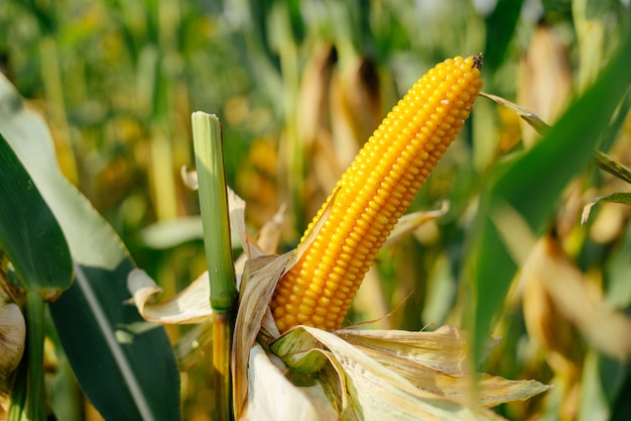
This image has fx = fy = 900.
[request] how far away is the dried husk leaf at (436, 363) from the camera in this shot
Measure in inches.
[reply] That's 19.4in.
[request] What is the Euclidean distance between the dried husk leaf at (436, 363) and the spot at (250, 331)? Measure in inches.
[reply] Straight line: 4.1in.
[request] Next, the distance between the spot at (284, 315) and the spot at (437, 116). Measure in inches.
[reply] I'd say 5.4in.
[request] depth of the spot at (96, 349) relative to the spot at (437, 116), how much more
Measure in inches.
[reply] The spot at (96, 349) is 4.0in farther back.
